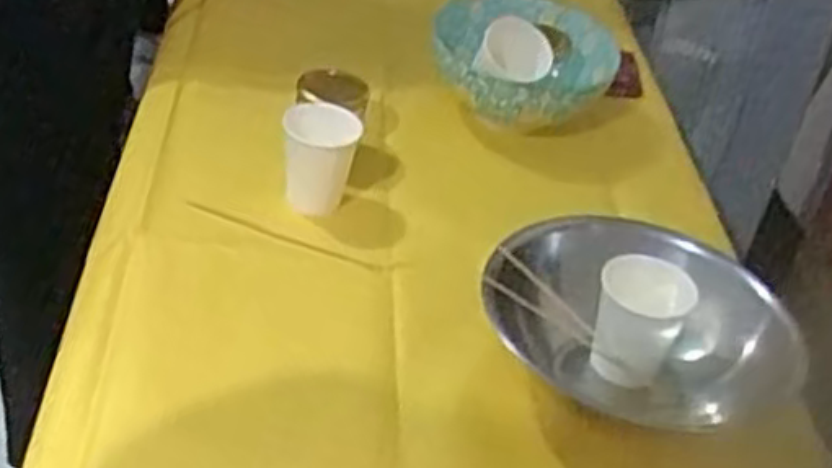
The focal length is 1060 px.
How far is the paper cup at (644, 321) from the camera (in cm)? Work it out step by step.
Endpoints: (642, 253), (642, 388)
True size ≈ 11.0 cm
Size in the image = 388 − 253 = 135 px
Depth = focal length × true size / size in the image = 1060 × 11.0 / 135 = 86.4 cm
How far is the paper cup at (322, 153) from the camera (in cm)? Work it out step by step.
Endpoints: (321, 101), (321, 217)
True size ≈ 11.1 cm
Size in the image = 217 − 101 = 116 px
Depth = focal length × true size / size in the image = 1060 × 11.1 / 116 = 101.4 cm
